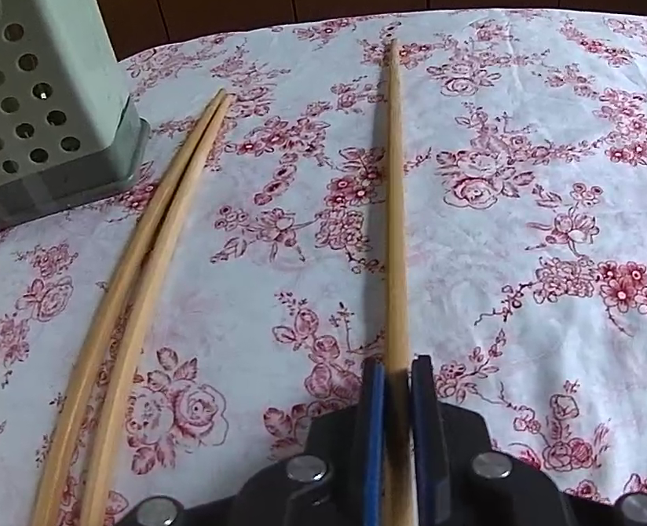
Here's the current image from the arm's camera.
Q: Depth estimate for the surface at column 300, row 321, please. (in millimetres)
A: Its depth is about 147 millimeters.
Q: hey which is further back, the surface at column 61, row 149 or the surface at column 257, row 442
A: The surface at column 61, row 149 is further away.
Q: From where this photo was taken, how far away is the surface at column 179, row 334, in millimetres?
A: The camera is 150 millimeters from the surface at column 179, row 334.
